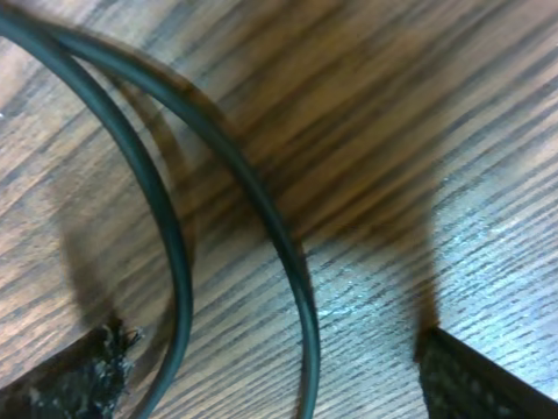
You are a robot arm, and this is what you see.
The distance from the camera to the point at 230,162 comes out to 7.4 cm.
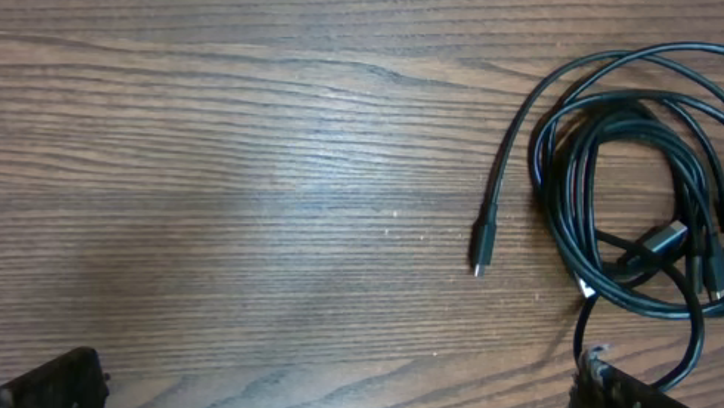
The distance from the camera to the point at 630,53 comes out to 27.9 cm.
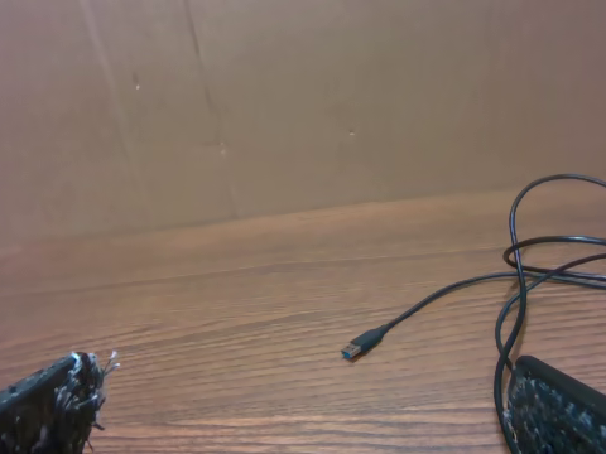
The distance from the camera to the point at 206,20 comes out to 54.3 cm.
